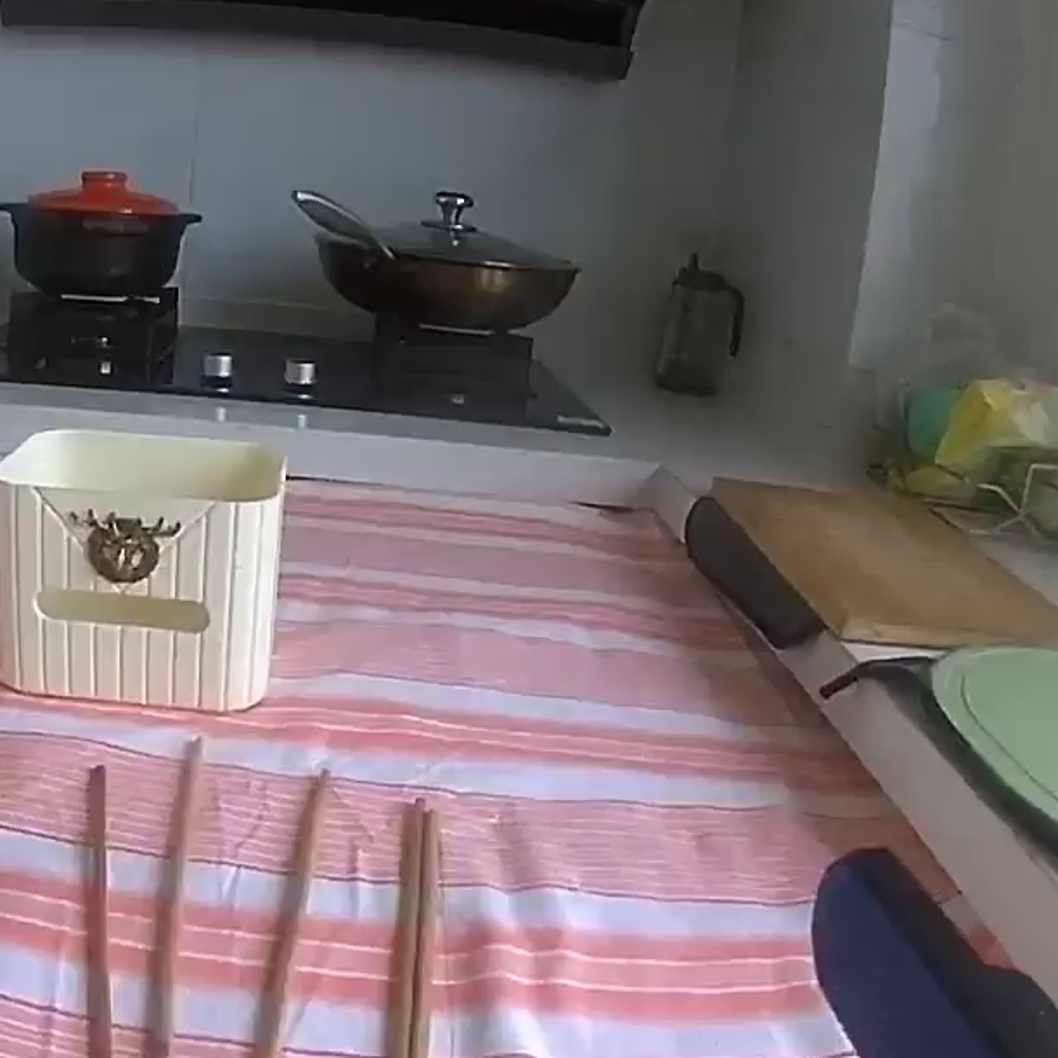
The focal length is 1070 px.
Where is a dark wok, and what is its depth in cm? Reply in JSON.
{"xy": [440, 272], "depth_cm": 112.9}
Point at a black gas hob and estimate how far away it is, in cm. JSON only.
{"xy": [56, 343], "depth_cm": 119.5}
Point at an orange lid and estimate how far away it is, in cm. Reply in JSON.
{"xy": [104, 186], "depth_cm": 120.3}
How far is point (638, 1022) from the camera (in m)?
0.38
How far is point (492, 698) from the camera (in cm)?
63.1
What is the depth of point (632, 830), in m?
0.52
